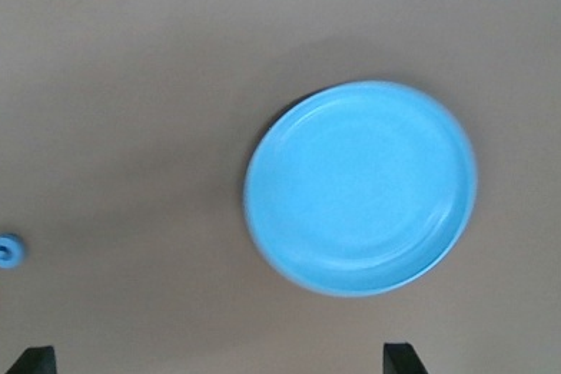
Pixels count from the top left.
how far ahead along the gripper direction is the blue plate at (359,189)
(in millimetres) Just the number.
335
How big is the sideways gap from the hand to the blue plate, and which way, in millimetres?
107 right
